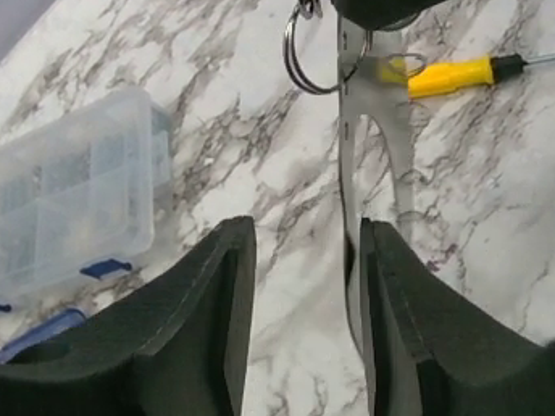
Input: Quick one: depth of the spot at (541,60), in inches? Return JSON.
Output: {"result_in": 14.8}
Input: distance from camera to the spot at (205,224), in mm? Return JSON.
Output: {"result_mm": 472}
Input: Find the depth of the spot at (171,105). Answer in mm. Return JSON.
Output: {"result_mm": 531}
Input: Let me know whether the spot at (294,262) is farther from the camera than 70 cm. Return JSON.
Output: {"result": false}
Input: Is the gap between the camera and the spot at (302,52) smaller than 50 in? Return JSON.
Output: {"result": true}
